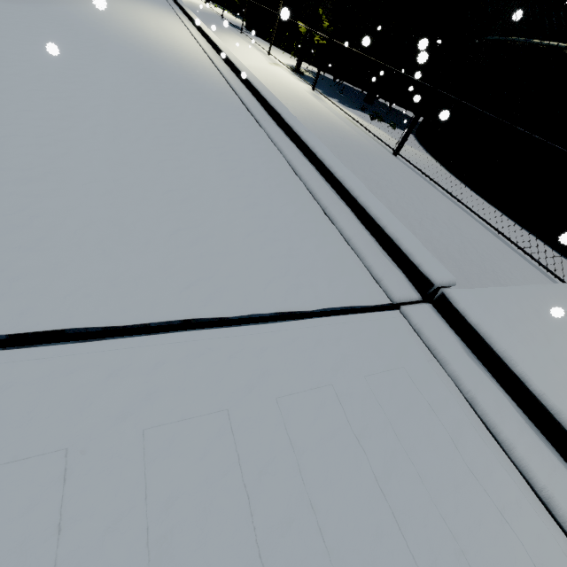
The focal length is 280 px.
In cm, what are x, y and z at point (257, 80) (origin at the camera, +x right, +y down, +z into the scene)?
(-64, -495, 690)

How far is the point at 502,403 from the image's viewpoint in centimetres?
217

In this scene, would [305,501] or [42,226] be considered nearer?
[305,501]

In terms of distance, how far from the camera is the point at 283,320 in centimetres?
229

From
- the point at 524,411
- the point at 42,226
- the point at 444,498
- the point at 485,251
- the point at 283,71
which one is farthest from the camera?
the point at 283,71

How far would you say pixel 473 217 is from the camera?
18.0ft

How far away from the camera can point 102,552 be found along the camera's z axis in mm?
1039

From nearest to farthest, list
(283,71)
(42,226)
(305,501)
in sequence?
(305,501) < (42,226) < (283,71)

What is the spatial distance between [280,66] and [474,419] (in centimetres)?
1400

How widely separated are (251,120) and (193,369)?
5.24 metres

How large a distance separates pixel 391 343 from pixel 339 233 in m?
1.53

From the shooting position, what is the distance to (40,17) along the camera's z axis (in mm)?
5551

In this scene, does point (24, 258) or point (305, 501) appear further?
point (24, 258)

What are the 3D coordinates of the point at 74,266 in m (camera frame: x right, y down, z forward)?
(-1.36, -0.11, 1.85)

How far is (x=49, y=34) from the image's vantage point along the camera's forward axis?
4.96 m

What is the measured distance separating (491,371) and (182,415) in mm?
2451

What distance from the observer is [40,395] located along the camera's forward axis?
1.30 m

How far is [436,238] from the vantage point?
4.39m

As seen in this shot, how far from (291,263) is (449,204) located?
179 inches

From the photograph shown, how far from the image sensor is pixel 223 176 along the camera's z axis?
3428 millimetres

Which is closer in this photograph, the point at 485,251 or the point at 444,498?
the point at 444,498

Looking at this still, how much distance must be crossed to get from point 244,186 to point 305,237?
3.47 ft

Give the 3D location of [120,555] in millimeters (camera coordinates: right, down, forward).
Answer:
(-608, 1009, 1054)
